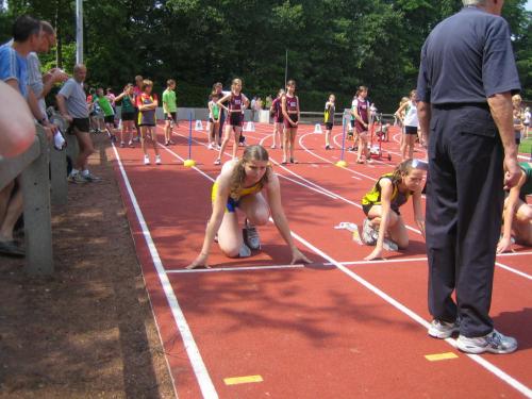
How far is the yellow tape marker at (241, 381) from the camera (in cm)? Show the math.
Edges: (223, 382), (262, 377)
Actual span across the line of sight ~ 22.9 cm
Span in the image = sqrt((262 - 223)**2 + (382 - 377)**2) = 39 px
Focal length ~ 550 px
Depth = focal length * actual span / span in the image = 550 * 22.9 / 39 = 322.9 cm
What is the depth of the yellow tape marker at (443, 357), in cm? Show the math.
Edges: (425, 358), (457, 354)
Actual span across the line of sight ~ 20.7 cm
Span in the image = sqrt((457 - 425)**2 + (358 - 354)**2) = 32 px
Depth = focal length * actual span / span in the image = 550 * 20.7 / 32 = 355.8 cm
